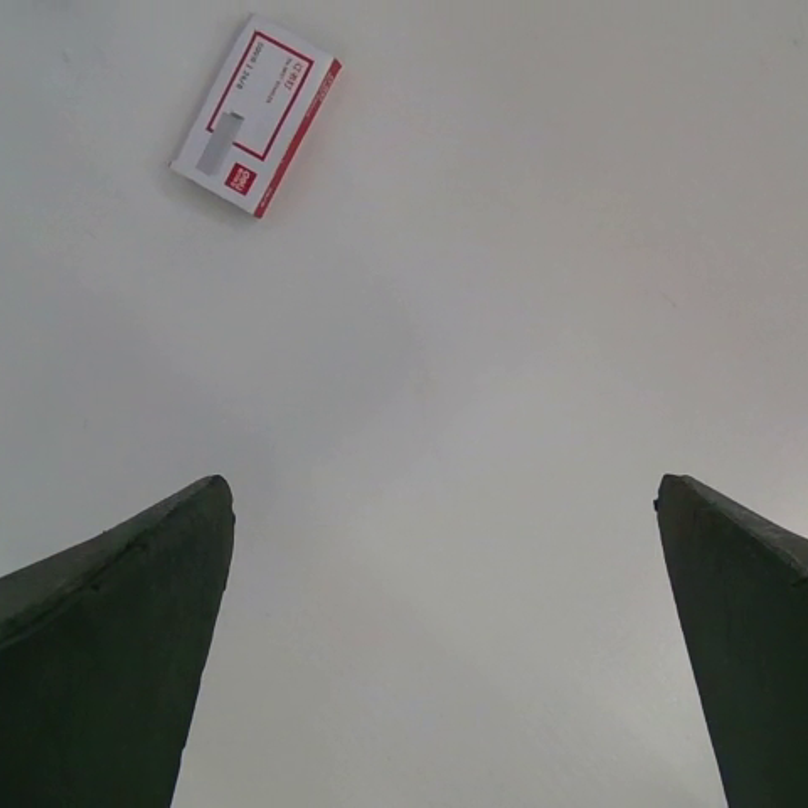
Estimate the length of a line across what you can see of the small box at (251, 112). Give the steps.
True size ~ 4.1 cm
Edges: (211, 91), (302, 139)
Apparent size = sqrt((302 - 211)**2 + (139 - 91)**2) = 103 px
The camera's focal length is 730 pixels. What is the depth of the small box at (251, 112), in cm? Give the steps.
Depth = focal length * true size / apparent size = 730 * 4.1 / 103 = 29.1 cm
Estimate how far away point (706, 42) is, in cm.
27.0
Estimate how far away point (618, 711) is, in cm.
28.3
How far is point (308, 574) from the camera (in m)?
0.296
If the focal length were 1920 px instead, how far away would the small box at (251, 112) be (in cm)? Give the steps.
Depth = focal length * true size / apparent size = 1920 * 4.1 / 103 = 76.4 cm
